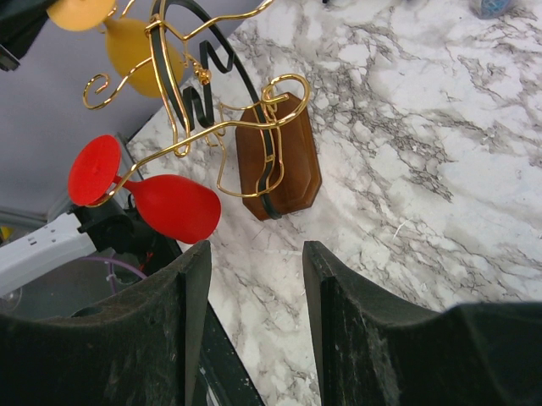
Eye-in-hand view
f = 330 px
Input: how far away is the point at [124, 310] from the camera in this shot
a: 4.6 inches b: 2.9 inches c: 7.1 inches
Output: b: 2.9 inches
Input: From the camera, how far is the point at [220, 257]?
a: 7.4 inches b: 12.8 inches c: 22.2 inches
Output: c: 22.2 inches
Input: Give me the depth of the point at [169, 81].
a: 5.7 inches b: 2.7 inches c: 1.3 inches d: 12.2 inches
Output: d: 12.2 inches
